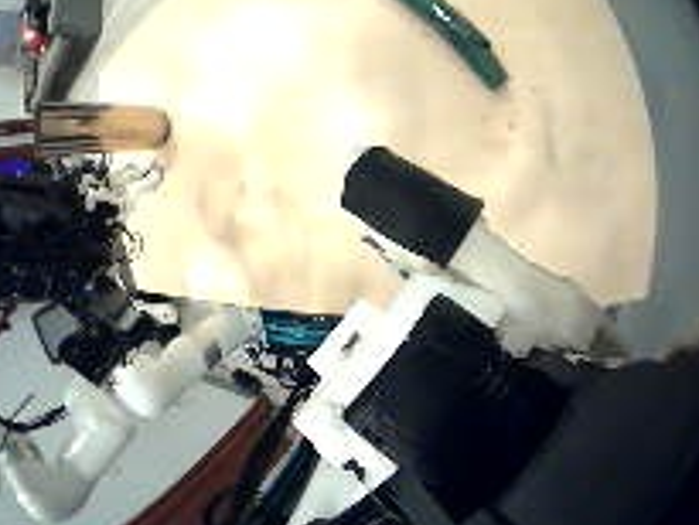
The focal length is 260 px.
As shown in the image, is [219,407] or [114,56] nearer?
[114,56]

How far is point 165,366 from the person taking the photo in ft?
1.343

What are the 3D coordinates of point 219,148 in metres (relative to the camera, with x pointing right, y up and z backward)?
(-0.233, 0.211, -0.406)

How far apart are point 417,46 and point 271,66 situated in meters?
0.224

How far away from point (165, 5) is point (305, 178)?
0.539 m

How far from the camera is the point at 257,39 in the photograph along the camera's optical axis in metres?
0.306

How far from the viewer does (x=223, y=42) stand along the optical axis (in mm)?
318

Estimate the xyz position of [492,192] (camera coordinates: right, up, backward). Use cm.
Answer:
(19.1, 8.5, -32.1)

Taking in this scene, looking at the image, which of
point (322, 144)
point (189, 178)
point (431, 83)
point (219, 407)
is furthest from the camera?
point (219, 407)

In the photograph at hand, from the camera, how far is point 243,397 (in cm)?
188.0

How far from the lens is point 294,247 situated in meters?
0.441

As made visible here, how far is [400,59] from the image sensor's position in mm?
282

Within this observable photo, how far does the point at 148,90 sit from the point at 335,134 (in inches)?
19.23

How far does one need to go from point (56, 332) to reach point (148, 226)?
1.470 metres

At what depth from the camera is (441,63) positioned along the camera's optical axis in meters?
0.272

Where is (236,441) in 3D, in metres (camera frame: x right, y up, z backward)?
(-0.663, -1.220, -1.432)

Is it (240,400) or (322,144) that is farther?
(240,400)

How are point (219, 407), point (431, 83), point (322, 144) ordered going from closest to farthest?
point (431, 83) → point (322, 144) → point (219, 407)

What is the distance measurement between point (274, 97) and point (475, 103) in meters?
0.293

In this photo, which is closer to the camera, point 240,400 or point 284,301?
point 284,301

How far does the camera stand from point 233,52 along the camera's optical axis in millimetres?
324

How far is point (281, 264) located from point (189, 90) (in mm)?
398

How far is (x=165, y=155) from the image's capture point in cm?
45.1
